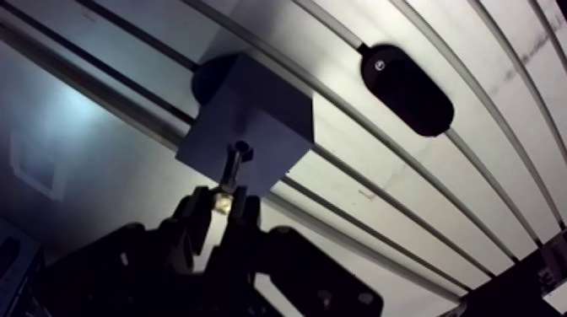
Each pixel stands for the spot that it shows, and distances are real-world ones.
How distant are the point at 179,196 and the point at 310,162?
0.15 metres

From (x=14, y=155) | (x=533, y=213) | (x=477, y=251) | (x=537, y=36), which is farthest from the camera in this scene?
(x=477, y=251)

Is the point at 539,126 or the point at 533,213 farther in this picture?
the point at 533,213

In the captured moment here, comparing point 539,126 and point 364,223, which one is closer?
point 539,126

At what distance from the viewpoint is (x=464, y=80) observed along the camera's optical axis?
0.25m

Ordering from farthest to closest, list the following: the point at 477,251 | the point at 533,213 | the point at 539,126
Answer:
the point at 477,251 > the point at 533,213 > the point at 539,126

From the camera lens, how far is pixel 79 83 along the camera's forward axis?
0.27 metres

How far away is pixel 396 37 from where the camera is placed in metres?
0.23

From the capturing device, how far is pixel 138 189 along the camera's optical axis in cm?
34.1

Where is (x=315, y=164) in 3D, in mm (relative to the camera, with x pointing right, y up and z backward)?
(35, 2, -319)

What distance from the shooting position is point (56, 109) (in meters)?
0.28

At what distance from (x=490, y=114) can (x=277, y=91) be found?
0.21 metres

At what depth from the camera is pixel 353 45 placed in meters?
0.25

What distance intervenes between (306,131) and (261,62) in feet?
0.25

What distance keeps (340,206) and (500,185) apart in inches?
7.82

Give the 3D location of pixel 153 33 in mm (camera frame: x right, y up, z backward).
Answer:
(-107, 113, -242)

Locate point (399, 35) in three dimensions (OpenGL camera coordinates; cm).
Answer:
(9.6, 10.6, -23.2)

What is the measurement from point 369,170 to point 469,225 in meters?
0.18

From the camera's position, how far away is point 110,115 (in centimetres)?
28.2

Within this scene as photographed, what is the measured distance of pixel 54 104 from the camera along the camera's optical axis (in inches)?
10.79

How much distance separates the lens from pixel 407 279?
42.1cm

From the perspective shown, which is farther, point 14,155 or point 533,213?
point 533,213

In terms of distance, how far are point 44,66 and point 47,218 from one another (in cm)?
26.3
